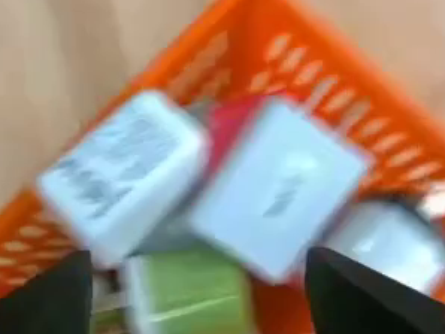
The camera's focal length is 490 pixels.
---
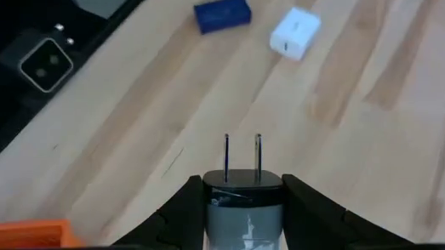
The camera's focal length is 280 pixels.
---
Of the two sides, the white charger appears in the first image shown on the left.
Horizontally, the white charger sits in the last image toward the right.
